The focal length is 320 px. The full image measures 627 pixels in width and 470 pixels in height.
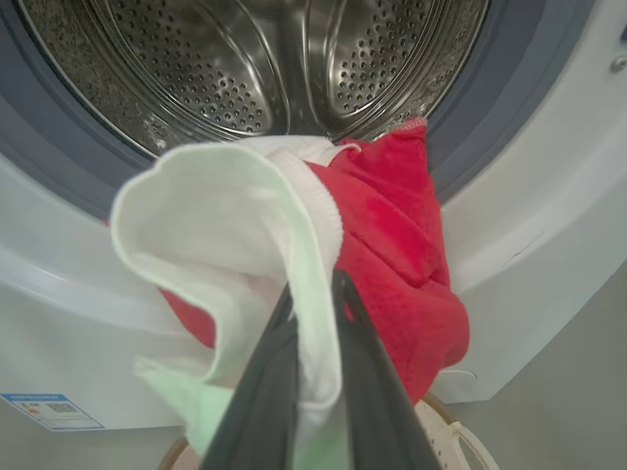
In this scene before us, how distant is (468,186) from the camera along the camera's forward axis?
0.665 feet

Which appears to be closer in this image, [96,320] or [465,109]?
[465,109]

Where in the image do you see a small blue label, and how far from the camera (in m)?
(50, 412), 0.350 m

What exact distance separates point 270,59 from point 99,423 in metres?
0.518

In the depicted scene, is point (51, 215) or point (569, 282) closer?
point (51, 215)

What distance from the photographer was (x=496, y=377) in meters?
0.357

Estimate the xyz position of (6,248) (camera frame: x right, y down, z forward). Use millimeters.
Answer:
(-203, 9, 207)

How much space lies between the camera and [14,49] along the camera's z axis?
6.41 inches

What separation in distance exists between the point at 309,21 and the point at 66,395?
1.717 ft

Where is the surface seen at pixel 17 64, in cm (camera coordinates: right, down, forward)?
(-16.0, -9.3, 16.5)

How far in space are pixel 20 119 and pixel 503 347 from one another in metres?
0.412

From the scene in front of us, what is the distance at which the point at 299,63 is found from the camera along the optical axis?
1.485 ft

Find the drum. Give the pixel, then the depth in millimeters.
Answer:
[267,59], 450 millimeters

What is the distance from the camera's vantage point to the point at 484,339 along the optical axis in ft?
0.975

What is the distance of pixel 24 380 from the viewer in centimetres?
30.0

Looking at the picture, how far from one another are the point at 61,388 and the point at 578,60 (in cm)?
48.2

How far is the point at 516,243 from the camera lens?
0.729ft

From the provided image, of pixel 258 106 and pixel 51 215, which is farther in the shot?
pixel 258 106

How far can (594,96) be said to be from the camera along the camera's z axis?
0.165 metres
